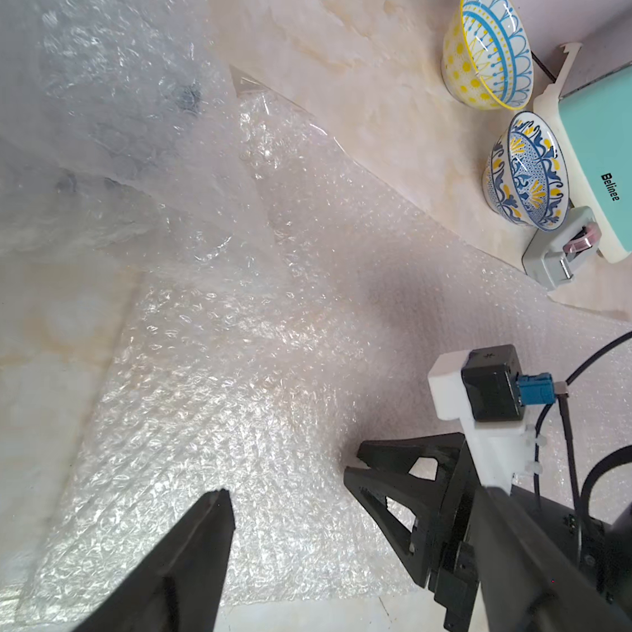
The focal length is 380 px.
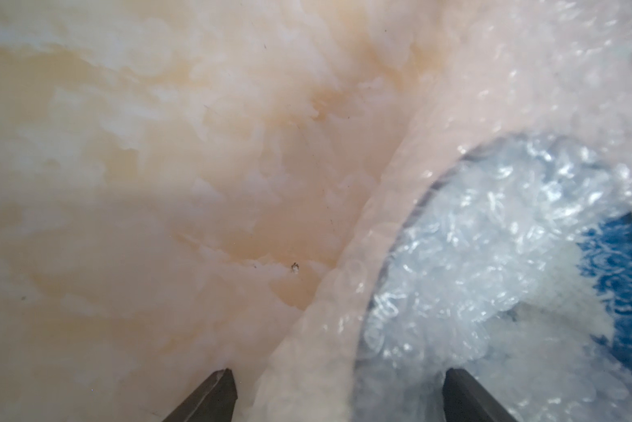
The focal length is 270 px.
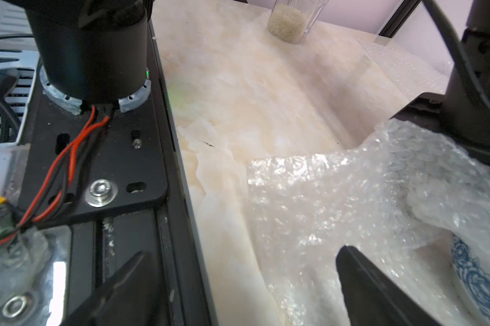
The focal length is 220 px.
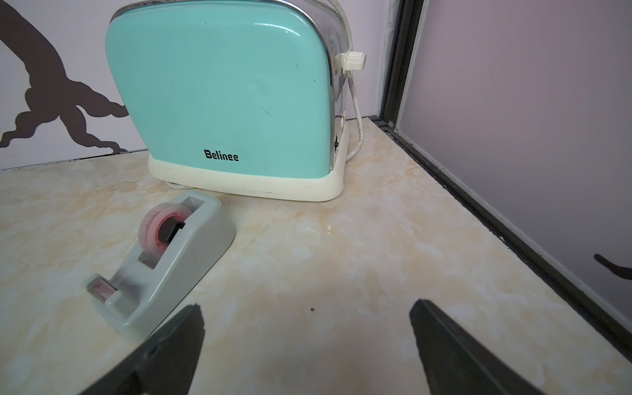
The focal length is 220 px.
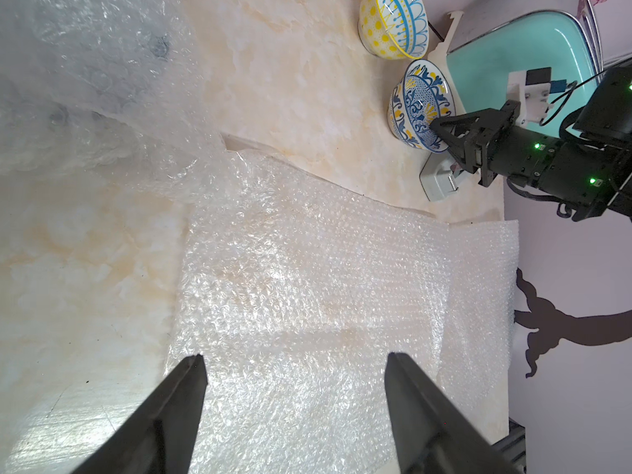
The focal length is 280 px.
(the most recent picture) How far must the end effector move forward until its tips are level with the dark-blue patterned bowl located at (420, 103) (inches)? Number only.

14.6

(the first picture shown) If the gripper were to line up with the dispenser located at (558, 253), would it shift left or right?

right

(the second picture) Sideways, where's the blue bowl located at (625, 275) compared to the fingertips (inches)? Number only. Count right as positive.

+3.9

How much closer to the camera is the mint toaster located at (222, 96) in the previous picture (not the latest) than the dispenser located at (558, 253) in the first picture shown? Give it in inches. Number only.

8.3

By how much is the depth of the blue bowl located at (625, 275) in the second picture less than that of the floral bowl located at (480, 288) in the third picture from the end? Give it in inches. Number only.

2.1

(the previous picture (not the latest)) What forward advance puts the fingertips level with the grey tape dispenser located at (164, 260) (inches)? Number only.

3.1

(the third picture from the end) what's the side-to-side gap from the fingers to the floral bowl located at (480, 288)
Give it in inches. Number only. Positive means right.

+6.1

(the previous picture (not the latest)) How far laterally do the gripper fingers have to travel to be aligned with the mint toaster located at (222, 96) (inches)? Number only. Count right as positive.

-3.5

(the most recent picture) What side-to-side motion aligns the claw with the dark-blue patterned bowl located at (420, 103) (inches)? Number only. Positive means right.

+7.4

